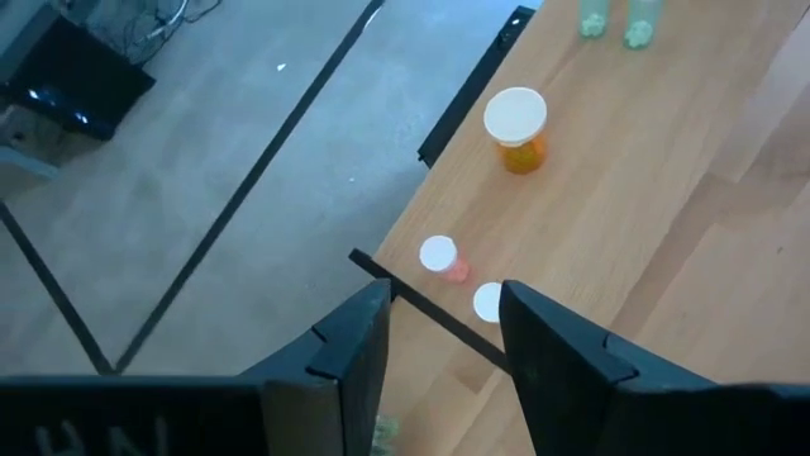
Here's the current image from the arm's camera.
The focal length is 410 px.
- If the pink bottle at (439, 259) had to go to where the orange bottle at (515, 113) is, what would the move be in the camera's left/right, up/down and forward/back directions?
(a) left by 5.5 cm, up by 10.4 cm and forward by 0.8 cm
(b) left by 5.5 cm, down by 10.4 cm and forward by 0.8 cm
(c) right by 5.5 cm, down by 10.4 cm and forward by 0.8 cm
(d) right by 5.5 cm, up by 10.4 cm and forward by 0.8 cm
- d
- Would the orange bottle at (515, 113) turn out narrow enough for fingers spreading to 6 cm?
(a) No
(b) Yes
- b
